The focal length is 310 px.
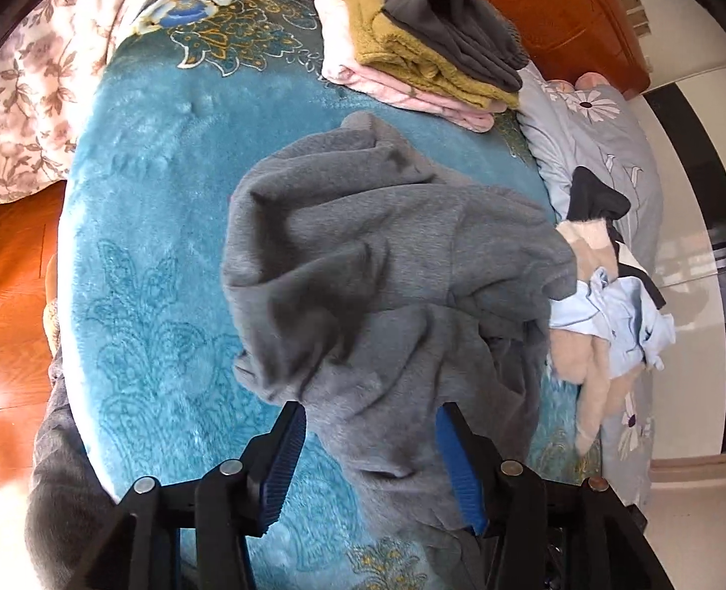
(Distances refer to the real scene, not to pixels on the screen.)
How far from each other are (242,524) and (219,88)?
292 millimetres

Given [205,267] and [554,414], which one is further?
[554,414]

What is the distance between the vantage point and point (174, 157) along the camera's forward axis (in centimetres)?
17.2

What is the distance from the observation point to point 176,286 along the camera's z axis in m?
0.160

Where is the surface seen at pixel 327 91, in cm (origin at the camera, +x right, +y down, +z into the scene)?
(-3.7, -21.1, 26.7)

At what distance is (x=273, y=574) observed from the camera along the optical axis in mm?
135

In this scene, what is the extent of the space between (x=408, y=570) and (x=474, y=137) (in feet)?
1.805

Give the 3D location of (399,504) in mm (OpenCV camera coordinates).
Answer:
(24, 138, 170)

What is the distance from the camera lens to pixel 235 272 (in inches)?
6.01

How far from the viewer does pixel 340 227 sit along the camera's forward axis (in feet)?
0.639

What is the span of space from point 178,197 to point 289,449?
0.172m

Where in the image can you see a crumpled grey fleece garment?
[388, 275]

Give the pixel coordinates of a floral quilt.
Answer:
(21,89)

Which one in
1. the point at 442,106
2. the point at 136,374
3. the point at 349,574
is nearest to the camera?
the point at 136,374

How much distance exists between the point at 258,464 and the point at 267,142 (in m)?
0.227

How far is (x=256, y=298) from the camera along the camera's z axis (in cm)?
14.9

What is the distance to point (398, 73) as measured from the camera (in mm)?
280

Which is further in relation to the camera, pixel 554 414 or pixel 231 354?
pixel 554 414

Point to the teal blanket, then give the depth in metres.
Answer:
[151,255], 0.156 metres

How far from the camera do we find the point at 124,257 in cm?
14.7
